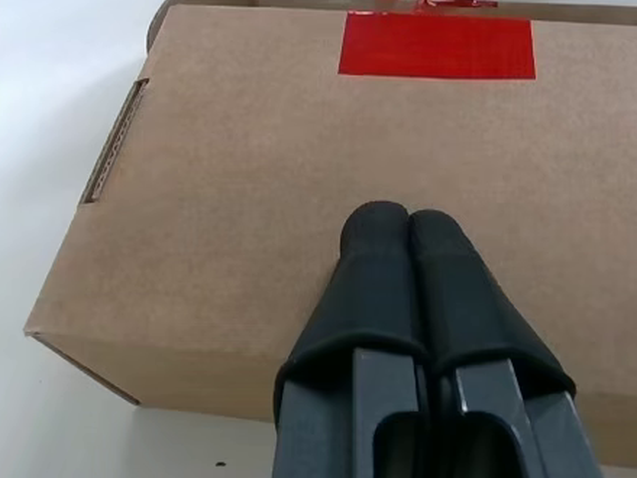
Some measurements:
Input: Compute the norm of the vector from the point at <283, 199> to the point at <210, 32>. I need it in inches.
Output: 2.3 in.
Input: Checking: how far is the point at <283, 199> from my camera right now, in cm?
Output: 11.4 cm.
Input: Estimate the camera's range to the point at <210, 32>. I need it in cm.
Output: 14.5 cm.
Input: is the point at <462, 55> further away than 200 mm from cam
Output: Nope.
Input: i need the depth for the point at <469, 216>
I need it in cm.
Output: 10.7 cm.
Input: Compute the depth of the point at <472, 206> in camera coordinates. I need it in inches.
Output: 4.3 in.
